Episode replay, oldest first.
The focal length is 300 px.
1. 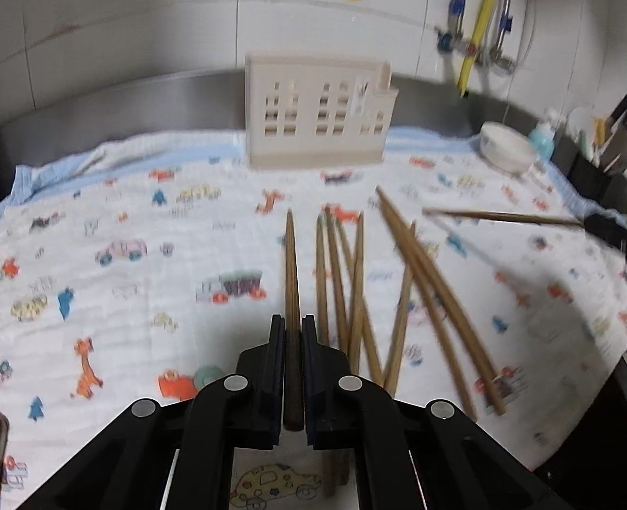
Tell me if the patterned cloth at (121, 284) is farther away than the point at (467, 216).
nope

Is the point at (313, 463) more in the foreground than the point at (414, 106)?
yep

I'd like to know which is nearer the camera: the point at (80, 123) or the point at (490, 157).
the point at (80, 123)

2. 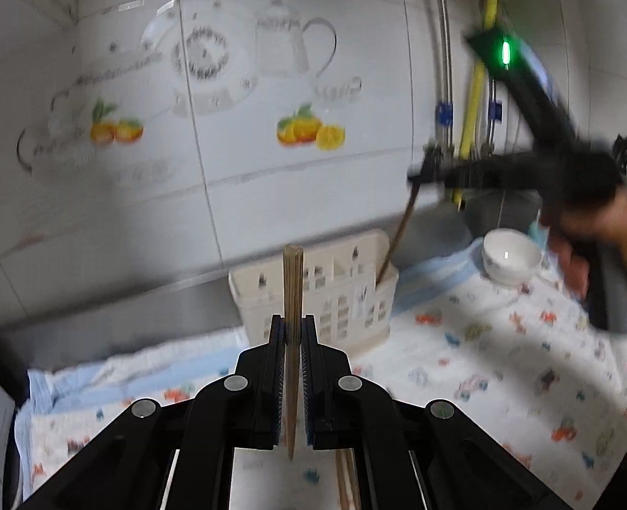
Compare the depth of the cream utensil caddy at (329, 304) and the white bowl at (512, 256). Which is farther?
the white bowl

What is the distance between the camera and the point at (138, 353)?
13.9 in

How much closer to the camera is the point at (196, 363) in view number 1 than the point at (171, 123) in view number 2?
4.5 in

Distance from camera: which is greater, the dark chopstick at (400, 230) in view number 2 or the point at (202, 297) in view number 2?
the point at (202, 297) in view number 2

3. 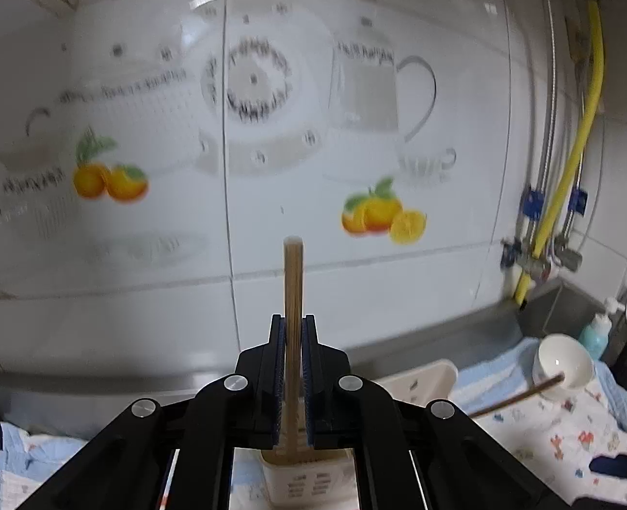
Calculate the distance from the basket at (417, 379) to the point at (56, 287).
14.1 in

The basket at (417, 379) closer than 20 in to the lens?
yep

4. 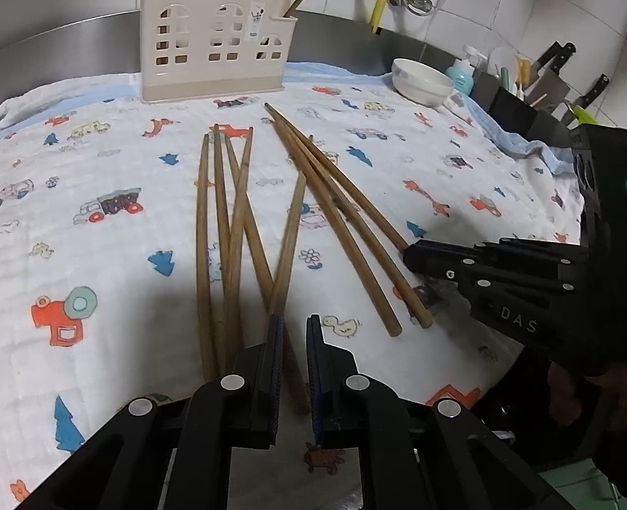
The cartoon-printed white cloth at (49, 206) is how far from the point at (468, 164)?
18.1 in

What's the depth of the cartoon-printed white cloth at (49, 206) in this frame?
6.1 in

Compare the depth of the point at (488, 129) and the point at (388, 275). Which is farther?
the point at (488, 129)

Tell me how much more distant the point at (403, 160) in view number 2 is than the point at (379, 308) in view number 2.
3.6 in

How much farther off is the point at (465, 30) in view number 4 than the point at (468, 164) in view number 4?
5.2 in

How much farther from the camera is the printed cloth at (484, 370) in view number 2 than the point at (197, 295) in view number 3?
3.4 in

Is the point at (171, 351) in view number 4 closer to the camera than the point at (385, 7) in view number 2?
yep

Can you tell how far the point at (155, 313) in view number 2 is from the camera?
14.0 in

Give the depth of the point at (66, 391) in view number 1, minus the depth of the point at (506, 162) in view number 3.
-6.9 in

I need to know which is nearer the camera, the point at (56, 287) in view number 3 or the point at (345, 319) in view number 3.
the point at (56, 287) in view number 3

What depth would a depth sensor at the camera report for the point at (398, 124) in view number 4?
14.7 in

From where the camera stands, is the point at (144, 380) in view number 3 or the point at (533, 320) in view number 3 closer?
the point at (144, 380) in view number 3

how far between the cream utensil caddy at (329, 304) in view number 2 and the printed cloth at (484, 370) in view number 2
9.5 in

